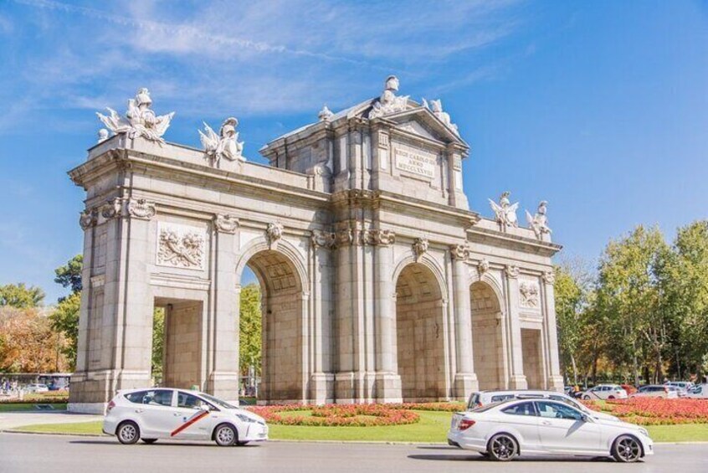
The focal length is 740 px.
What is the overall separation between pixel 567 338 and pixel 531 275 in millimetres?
20252

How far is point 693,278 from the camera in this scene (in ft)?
221

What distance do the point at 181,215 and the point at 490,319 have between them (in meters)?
25.3

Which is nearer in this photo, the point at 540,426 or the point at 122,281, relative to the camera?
the point at 540,426

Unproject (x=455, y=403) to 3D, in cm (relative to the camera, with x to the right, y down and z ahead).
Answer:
(509, 838, 3681)

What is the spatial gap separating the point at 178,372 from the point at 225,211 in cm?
813

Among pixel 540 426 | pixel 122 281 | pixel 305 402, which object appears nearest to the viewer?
pixel 540 426

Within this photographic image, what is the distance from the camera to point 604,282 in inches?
2736

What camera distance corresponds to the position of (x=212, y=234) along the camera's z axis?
3550 cm

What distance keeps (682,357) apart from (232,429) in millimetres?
67084

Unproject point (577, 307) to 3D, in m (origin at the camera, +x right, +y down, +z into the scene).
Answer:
(22.44, 7.16, 74.00)

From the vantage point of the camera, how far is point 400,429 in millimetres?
25453

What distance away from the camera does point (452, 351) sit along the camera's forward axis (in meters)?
42.9

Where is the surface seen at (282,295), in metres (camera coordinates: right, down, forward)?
(-3.93, 3.22, 40.38)

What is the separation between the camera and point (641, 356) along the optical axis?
74.9 metres

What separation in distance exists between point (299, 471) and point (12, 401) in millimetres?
38632

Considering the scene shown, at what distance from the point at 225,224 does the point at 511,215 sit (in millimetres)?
24761

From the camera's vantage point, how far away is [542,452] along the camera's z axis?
18.4 m

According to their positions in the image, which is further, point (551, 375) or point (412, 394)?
point (551, 375)

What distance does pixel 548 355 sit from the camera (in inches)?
2126

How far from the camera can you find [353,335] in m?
38.8

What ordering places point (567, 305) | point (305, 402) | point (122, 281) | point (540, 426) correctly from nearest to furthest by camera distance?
point (540, 426) → point (122, 281) → point (305, 402) → point (567, 305)

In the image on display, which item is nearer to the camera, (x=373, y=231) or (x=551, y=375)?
(x=373, y=231)
